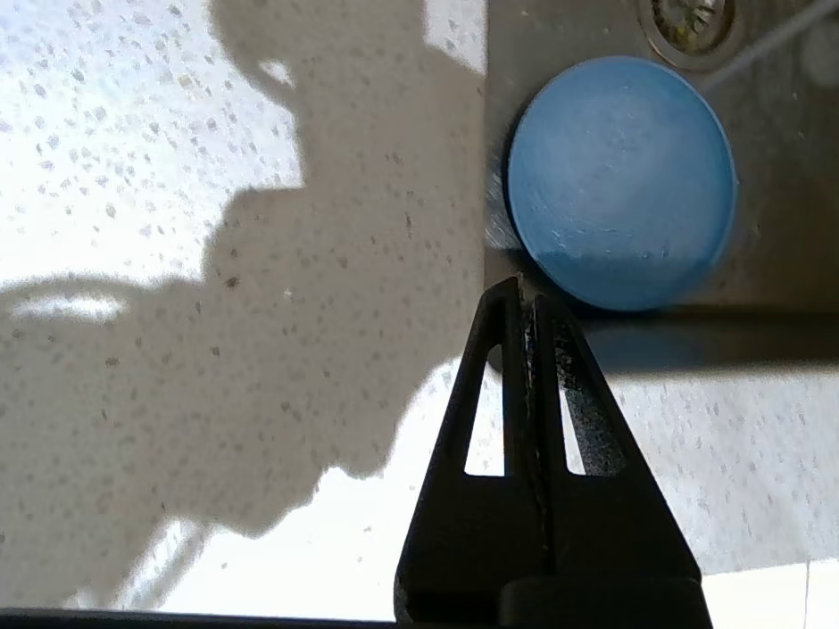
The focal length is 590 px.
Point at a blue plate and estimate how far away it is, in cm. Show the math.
Pixel: (618, 170)
Opposite edges: (535, 97), (709, 270)
Apparent size = √((709 - 535)² + (270 - 97)²) = 245 px
True size ≈ 20.2 cm
Distance = focal length · true size / apparent size = 590 · 20.2 / 245 = 48.6 cm
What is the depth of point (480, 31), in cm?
23.1
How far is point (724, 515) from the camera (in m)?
0.27
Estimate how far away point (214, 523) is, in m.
0.21
